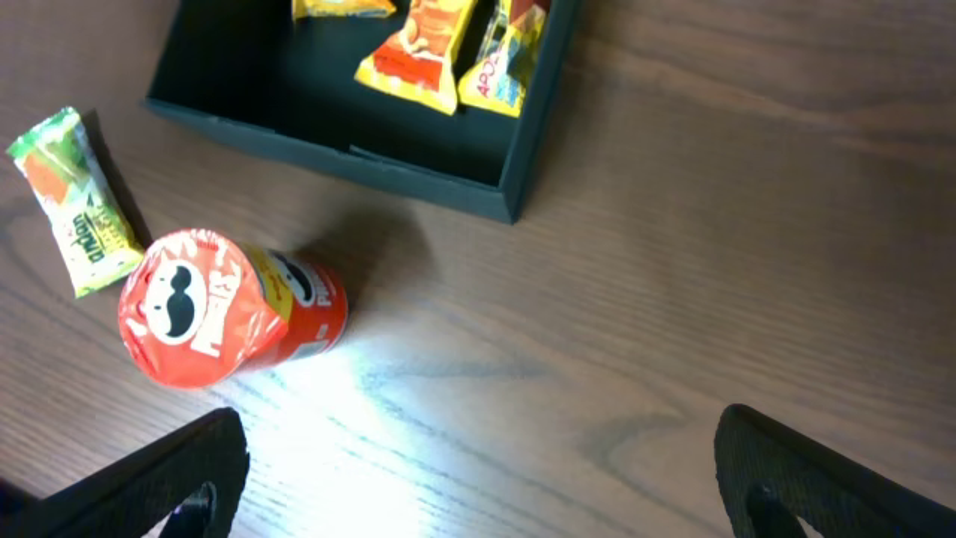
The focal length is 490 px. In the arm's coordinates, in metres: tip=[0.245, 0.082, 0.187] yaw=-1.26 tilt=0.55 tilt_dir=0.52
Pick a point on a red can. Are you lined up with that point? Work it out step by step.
Red can: pixel (230, 308)
Where the gripper would land: (517, 362)
Error right in the picture ~ -0.122 m
Error up in the picture ~ 0.029 m
Picture right, in the arm's axes = (cos(yaw), sin(yaw)) = (cos(-1.26), sin(-1.26)) = (0.306, -0.952)
Picture up, in the arm's axes = (-sin(yaw), cos(yaw)) = (0.952, 0.306)
Move = error right * picture right + error up * picture up = -0.122 * (0.306, -0.952) + 0.029 * (0.952, 0.306) = (-0.010, 0.125) m
Target = tip + move = (0.245, 0.082) + (-0.010, 0.125) = (0.235, 0.207) m
Distance to move = sqrt((-0.010)**2 + 0.125**2) = 0.125 m
Lined up (within 0.02 m)? 0.125 >= 0.02, so no
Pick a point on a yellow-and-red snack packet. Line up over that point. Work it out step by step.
Yellow-and-red snack packet: pixel (493, 88)
Where the gripper would land: (517, 362)
Error right in the picture ~ -0.012 m
Error up in the picture ~ 0.157 m
Picture right, in the arm's axes = (cos(yaw), sin(yaw)) = (cos(-1.26), sin(-1.26)) = (0.306, -0.952)
Picture up, in the arm's axes = (-sin(yaw), cos(yaw)) = (0.952, 0.306)
Move = error right * picture right + error up * picture up = -0.012 * (0.306, -0.952) + 0.157 * (0.952, 0.306) = (0.146, 0.059) m
Target = tip + move = (0.245, 0.082) + (0.146, 0.059) = (0.391, 0.141) m
Distance to move = sqrt(0.146**2 + 0.059**2) = 0.157 m
Lined up before moving (within 0.02 m)? 0.157 >= 0.02, so no
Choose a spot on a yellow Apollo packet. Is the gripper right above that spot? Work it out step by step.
Yellow Apollo packet: pixel (407, 69)
Where the gripper would land: (517, 362)
Error right in the picture ~ -0.064 m
Error up in the picture ~ 0.173 m
Picture right, in the arm's axes = (cos(yaw), sin(yaw)) = (cos(-1.26), sin(-1.26)) = (0.306, -0.952)
Picture up, in the arm's axes = (-sin(yaw), cos(yaw)) = (0.952, 0.306)
Move = error right * picture right + error up * picture up = -0.064 * (0.306, -0.952) + 0.173 * (0.952, 0.306) = (0.145, 0.114) m
Target = tip + move = (0.245, 0.082) + (0.145, 0.114) = (0.390, 0.196) m
Distance to move = sqrt(0.145**2 + 0.114**2) = 0.184 m
Lined up (within 0.02 m)? 0.184 >= 0.02, so no
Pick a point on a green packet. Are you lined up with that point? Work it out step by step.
Green packet: pixel (100, 251)
Where the gripper would land: (517, 362)
Error right in the picture ~ -0.270 m
Error up in the picture ~ 0.067 m
Picture right, in the arm's axes = (cos(yaw), sin(yaw)) = (cos(-1.26), sin(-1.26)) = (0.306, -0.952)
Picture up, in the arm's axes = (-sin(yaw), cos(yaw)) = (0.952, 0.306)
Move = error right * picture right + error up * picture up = -0.270 * (0.306, -0.952) + 0.067 * (0.952, 0.306) = (-0.019, 0.278) m
Target = tip + move = (0.245, 0.082) + (-0.019, 0.278) = (0.226, 0.360) m
Distance to move = sqrt((-0.019)**2 + 0.278**2) = 0.279 m
Lined up (within 0.02 m)? 0.279 >= 0.02, so no
